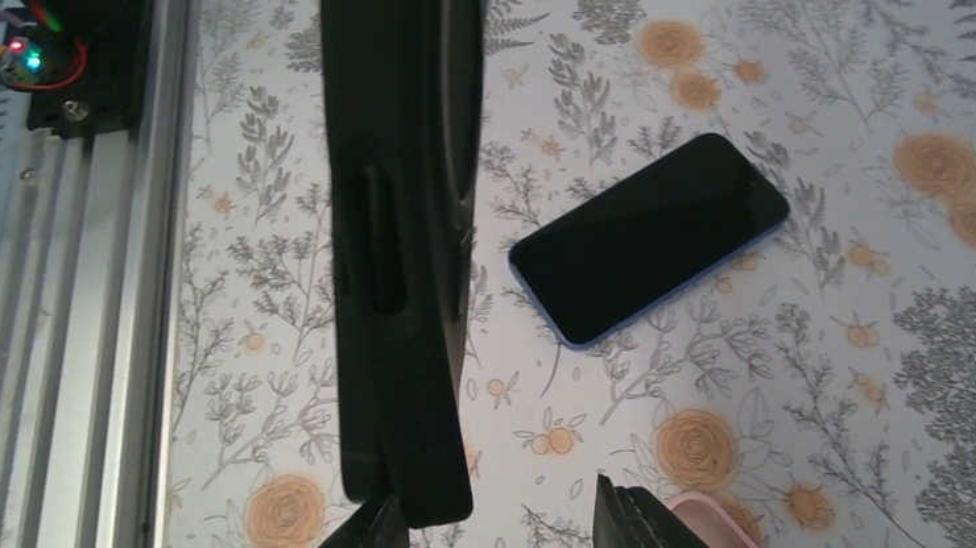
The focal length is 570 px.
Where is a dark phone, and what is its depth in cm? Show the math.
Position in the image: (653, 237)
Endpoints: (535, 306), (759, 172)
Span in pixels = √((759 - 535)² + (306 - 172)²) = 261 px
Real span ≈ 14.8 cm
Distance = focal length × real span / span in pixels = 570 × 14.8 / 261 = 32.3 cm
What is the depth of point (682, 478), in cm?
27.1
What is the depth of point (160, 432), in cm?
29.8
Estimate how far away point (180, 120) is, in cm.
37.3
